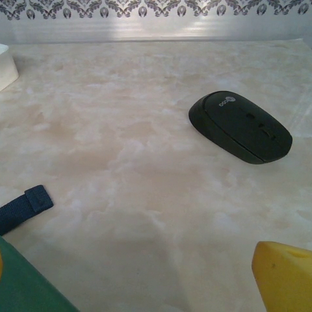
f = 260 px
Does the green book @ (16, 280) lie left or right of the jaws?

Left.

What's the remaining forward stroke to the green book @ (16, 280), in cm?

3.2cm.

